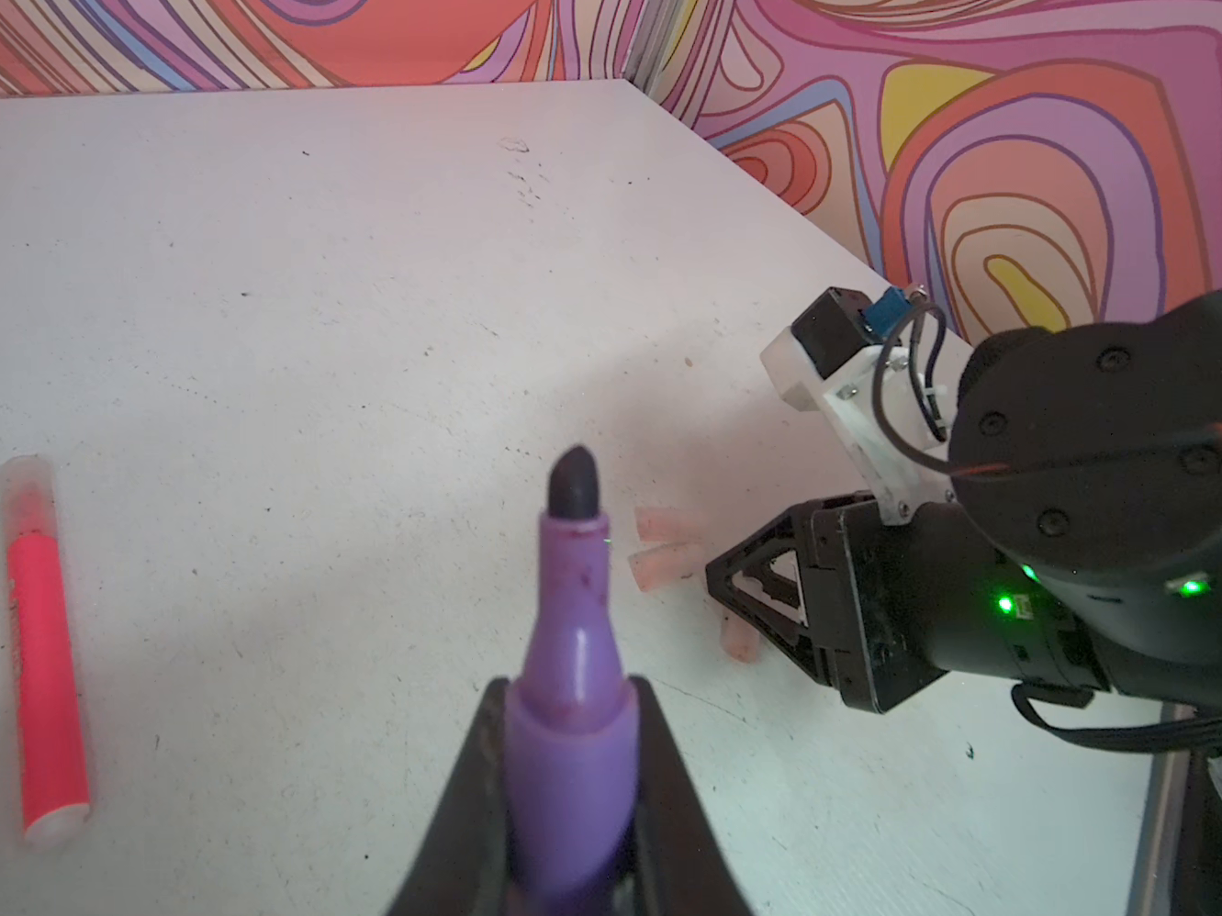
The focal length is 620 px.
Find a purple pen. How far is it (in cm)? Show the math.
Location: (570, 697)
Edges: (516, 679), (626, 679)
Apparent size = 626 - 516 = 110 px
True size ≈ 1.2 cm
Depth = focal length · true size / apparent size = 620 · 1.2 / 110 = 6.8 cm
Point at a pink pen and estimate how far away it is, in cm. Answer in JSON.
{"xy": [56, 781], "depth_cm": 18.6}
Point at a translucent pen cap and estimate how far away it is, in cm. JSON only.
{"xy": [26, 475], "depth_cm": 24.7}
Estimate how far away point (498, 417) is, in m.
0.35
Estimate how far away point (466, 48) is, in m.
0.66
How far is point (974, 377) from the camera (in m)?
0.18
